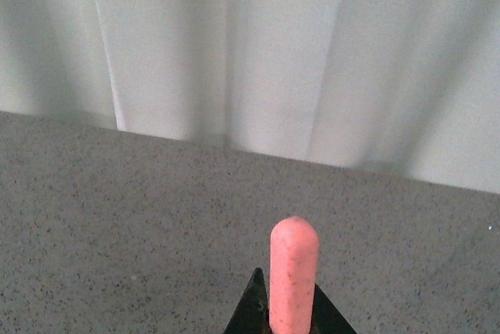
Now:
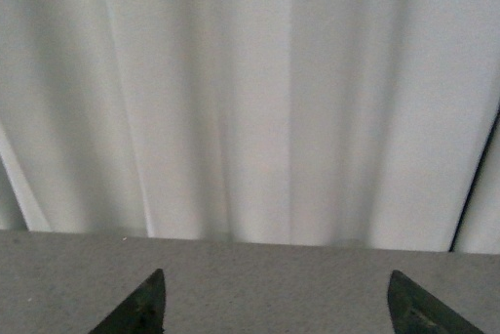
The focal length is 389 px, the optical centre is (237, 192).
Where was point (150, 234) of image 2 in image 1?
[119, 126]
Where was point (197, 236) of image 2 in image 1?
[182, 135]
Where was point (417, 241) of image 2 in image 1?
[476, 177]
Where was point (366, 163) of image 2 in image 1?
[440, 58]
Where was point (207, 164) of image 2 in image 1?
[204, 32]
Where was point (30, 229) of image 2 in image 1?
out of view
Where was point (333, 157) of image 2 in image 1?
[396, 42]
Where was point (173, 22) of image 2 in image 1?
out of view
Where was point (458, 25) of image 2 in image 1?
out of view
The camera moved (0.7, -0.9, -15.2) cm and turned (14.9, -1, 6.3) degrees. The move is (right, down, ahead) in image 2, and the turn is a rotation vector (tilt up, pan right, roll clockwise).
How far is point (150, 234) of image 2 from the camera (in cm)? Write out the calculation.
Same point in image 1: (119, 126)
Lens distortion: small
With the camera's turn undone = (119, 126) rotated by (-14.9, 1, -6.3) degrees = (126, 241)
Shift in x = 126 − 150 = -24 px
Pixels from centre = 126 − 237 = -111 px
Depth = (focal length × move right − pixels from centre × move ahead) ÷ shift = (389 × 0.7 − (-111) × (-15.2)) ÷ (-24) = (272.3 − 1687.2) ÷ (-24) = -1414.9 ÷ (-24) = 59.0 cm
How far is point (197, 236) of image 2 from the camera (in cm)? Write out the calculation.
Same point in image 1: (182, 135)
Lens distortion: small
With the camera's turn undone = (182, 135) rotated by (-14.9, 1, -6.3) degrees = (189, 243)
Shift in x = 189 − 197 = -8 px, too small to triangulate
Depth ≈ 59.4 cm
